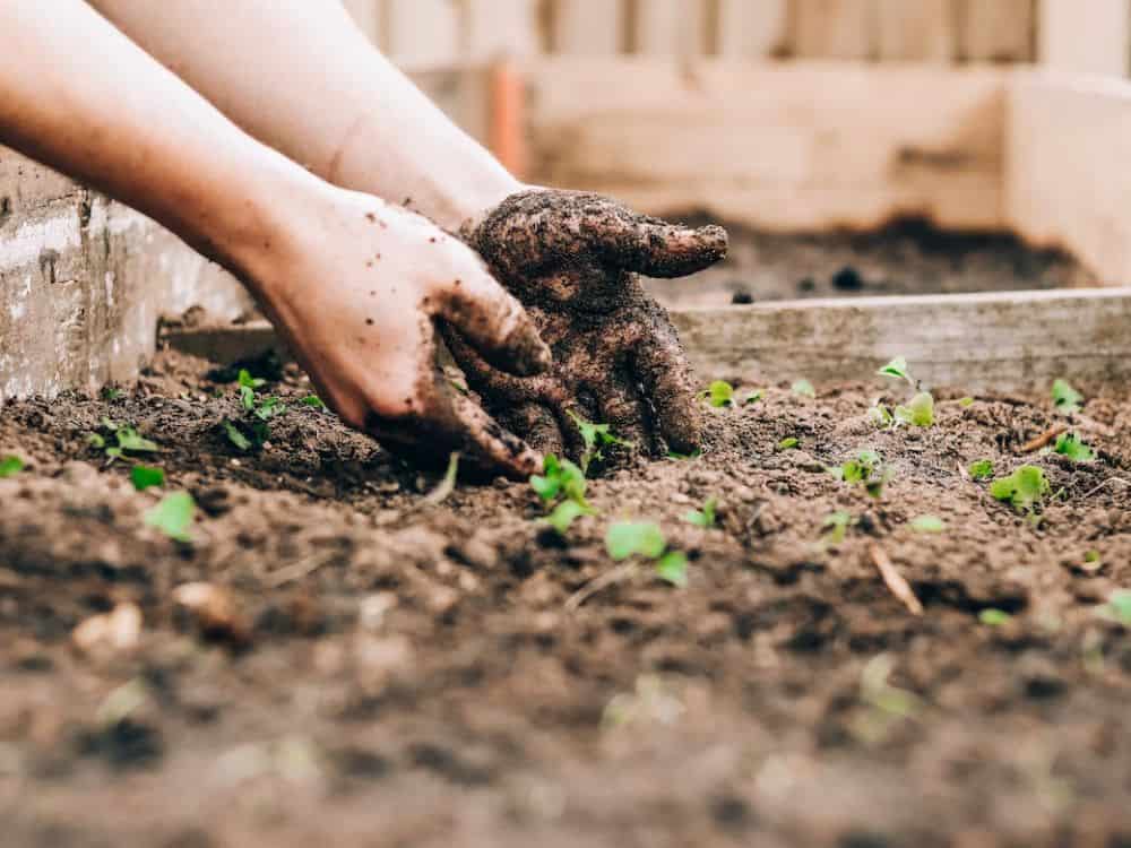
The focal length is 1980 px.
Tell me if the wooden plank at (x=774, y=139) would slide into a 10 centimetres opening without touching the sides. No.
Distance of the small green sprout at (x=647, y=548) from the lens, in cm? The small green sprout at (x=647, y=548) sits about 78.5 centimetres away.
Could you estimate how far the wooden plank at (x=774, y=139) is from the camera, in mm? Depth: 1881 millimetres.
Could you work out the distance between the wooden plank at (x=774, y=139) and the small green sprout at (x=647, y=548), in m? roughly 1.153 metres
